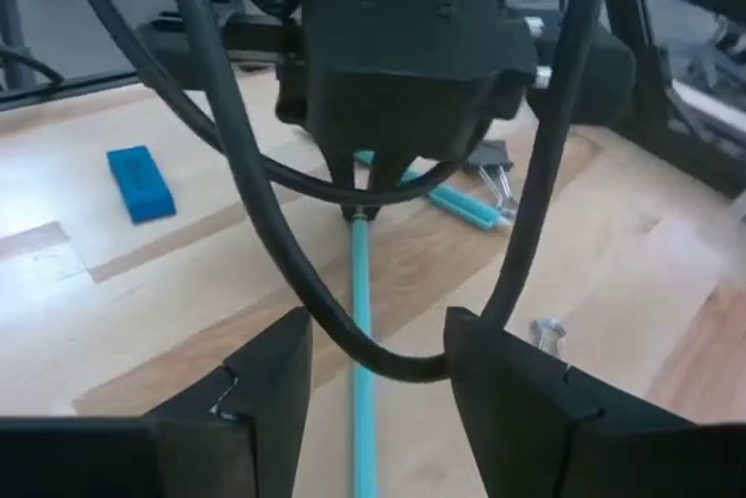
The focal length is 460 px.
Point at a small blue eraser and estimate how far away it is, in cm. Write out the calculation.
Pixel: (145, 193)
Edge pixels: (120, 192), (160, 175)
Apparent size = √((160 - 120)² + (192 - 175)²) = 43 px
Real size ≈ 1.8 cm
Distance from the camera = focal length × real size / apparent size = 460 × 1.8 / 43 = 19.3 cm
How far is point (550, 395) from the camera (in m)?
0.065
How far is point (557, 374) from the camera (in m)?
0.073
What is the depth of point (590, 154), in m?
0.282
